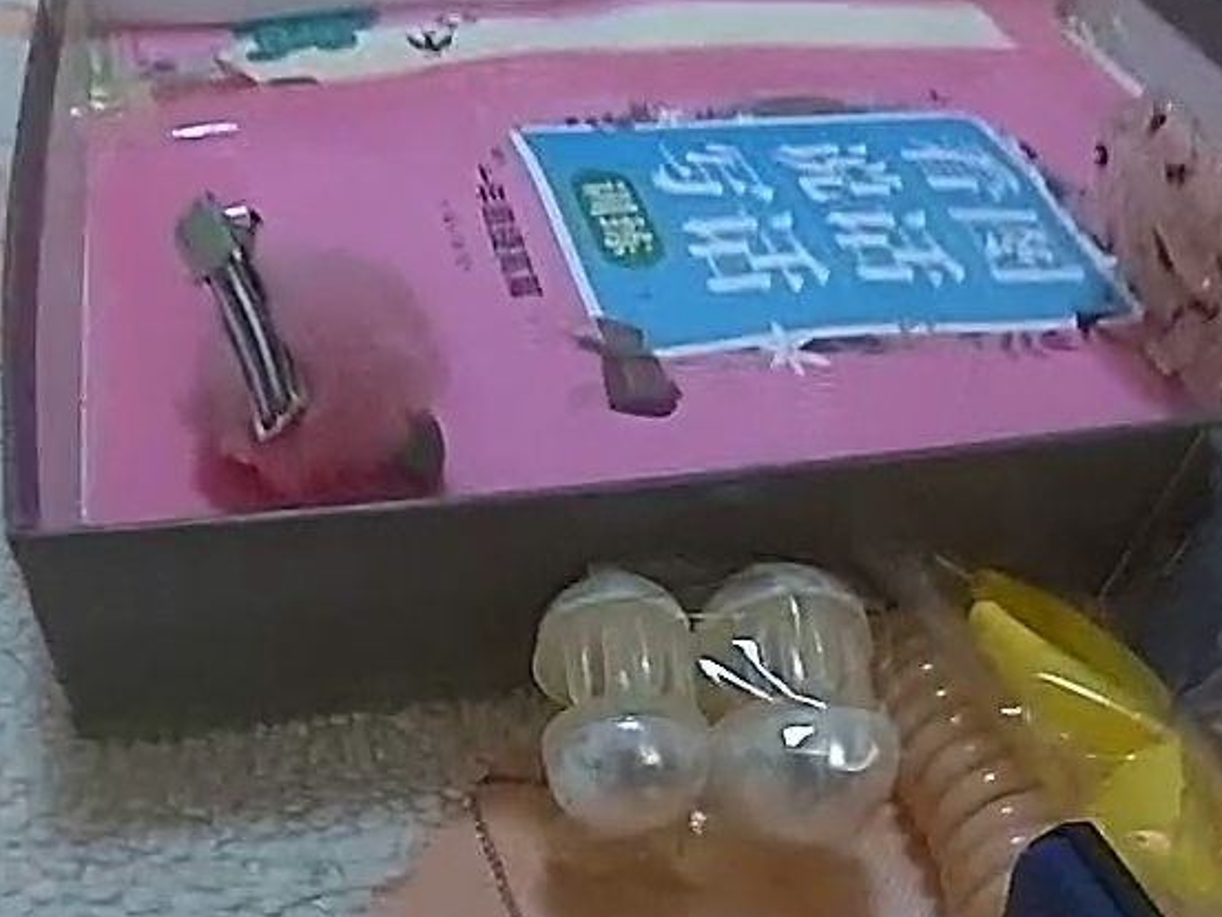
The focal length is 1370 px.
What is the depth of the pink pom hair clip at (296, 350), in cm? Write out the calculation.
Real size ≈ 3.6 cm
Endpoints: (200, 355), (436, 345)
Size in pixels = √((436 - 200)² + (355 - 345)²) = 236 px
Depth = focal length · real size / size in pixels = 1370 · 3.6 / 236 = 20.9 cm
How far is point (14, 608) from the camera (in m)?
0.197
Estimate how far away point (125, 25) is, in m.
0.332
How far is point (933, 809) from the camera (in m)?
0.165
